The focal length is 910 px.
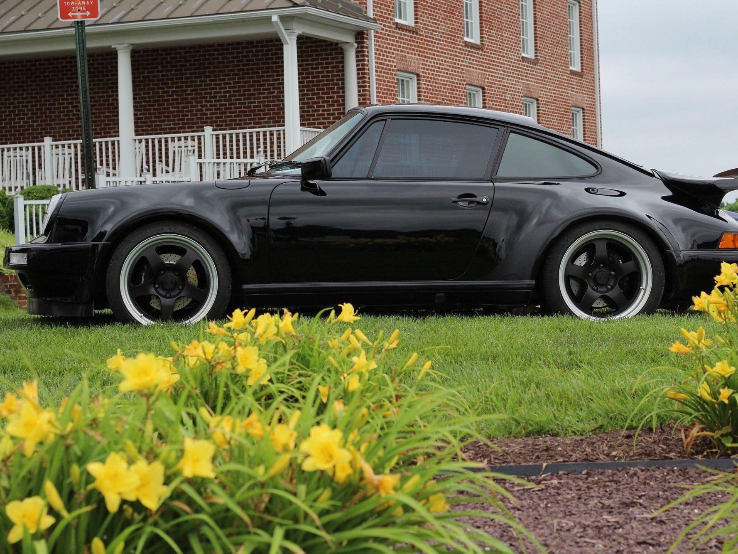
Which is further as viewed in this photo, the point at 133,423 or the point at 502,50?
the point at 502,50

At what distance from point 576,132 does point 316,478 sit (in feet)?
85.9

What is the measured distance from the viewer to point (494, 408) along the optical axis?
3.52 m

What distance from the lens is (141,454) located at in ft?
6.03

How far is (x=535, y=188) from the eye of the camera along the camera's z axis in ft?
20.6

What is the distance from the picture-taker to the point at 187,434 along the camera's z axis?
1984 mm

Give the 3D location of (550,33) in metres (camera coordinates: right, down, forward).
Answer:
(5.14, -6.89, 25.58)

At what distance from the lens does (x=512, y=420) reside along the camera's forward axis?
11.1ft

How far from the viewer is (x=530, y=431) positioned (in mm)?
3318

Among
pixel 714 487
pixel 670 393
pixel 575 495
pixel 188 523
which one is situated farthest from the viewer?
pixel 670 393

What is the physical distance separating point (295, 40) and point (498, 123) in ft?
33.2

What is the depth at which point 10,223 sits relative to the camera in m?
15.0

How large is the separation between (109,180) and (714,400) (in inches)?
493

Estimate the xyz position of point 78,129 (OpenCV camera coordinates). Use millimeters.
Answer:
(-6229, -3159, 19548)

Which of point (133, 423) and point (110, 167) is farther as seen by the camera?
point (110, 167)

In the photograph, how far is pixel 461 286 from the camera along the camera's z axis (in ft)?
20.1

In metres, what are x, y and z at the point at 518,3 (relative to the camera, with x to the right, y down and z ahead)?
(3.99, -7.26, 24.08)

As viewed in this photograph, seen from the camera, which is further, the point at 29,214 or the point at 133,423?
the point at 29,214

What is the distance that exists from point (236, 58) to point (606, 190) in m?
13.1

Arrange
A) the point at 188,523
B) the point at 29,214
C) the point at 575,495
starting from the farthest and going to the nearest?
the point at 29,214
the point at 575,495
the point at 188,523

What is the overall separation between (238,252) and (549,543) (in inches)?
161

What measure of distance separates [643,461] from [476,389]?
37.9 inches

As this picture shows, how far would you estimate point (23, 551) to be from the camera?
1.61 m
